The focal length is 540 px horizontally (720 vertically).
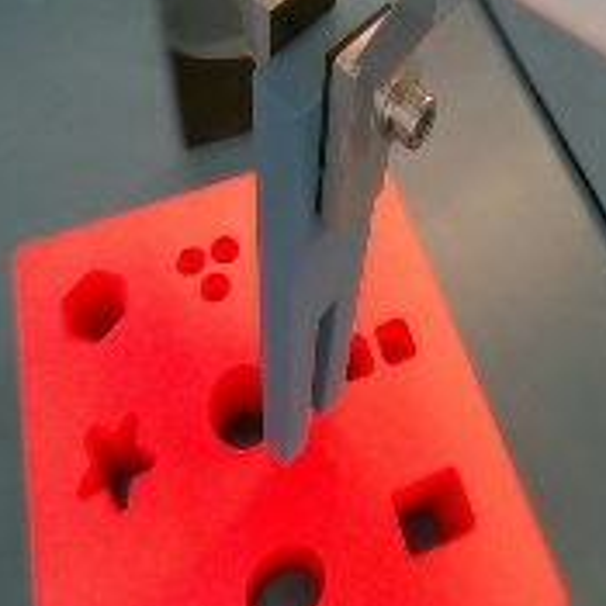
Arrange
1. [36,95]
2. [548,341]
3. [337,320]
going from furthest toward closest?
[36,95] > [548,341] > [337,320]

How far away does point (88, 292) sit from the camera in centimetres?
31.3

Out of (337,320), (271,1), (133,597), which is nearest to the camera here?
(271,1)

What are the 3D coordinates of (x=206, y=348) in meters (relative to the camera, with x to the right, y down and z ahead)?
(-0.053, 0.018, 0.293)

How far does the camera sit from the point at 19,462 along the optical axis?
31.4 cm

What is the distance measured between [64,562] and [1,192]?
236mm

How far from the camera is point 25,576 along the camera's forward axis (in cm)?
29.0

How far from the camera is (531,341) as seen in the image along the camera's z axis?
36.2cm

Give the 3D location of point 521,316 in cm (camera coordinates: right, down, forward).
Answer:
(14.6, 0.7, 36.9)

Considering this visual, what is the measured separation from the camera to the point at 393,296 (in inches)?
12.28

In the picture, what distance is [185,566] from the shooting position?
25.0 centimetres

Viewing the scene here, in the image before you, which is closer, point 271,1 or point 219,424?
point 271,1

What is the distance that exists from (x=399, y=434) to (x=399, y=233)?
9.6 cm

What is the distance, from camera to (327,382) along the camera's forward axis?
0.230 meters

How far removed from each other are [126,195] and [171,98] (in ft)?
0.263

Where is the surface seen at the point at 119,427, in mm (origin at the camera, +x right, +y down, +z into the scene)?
(-94, 48, 275)

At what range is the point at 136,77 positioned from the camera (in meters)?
0.441

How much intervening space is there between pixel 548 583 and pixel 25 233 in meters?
0.358

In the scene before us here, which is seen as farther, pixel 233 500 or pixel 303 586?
pixel 303 586

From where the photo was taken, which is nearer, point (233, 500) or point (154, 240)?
point (233, 500)

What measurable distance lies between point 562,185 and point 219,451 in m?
0.306

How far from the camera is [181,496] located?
0.262m

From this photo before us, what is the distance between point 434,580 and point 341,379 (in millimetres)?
85
